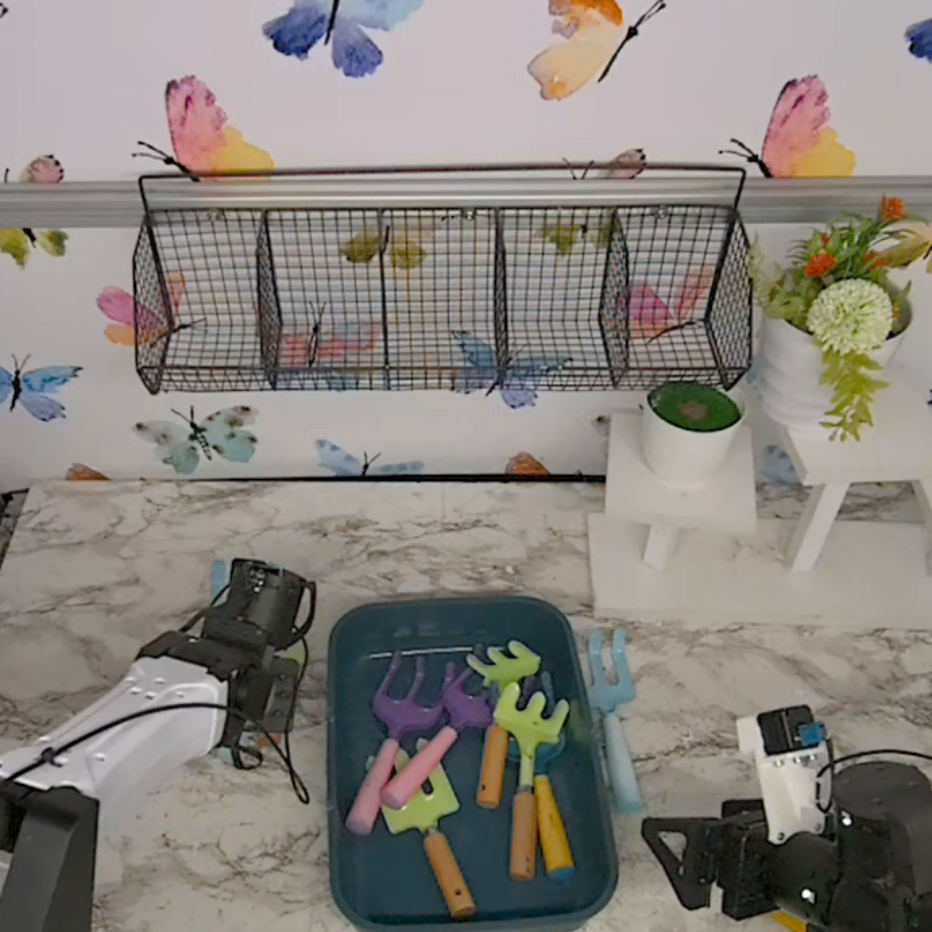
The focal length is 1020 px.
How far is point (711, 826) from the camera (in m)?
0.703
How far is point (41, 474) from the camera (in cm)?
125.5
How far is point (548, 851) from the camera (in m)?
0.928
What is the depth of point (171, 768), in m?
0.628
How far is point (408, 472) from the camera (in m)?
1.285
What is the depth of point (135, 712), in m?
0.594
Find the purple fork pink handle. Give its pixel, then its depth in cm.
(398, 716), 103.4 cm
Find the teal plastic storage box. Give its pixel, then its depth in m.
(389, 886), 0.916 m
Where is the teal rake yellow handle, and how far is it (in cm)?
(556, 851), 92.8 cm
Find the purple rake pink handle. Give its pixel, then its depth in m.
(464, 706), 1.039 m
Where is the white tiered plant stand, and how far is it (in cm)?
(876, 530), 121.5 cm
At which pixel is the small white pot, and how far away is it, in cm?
(695, 422), 97.3 cm
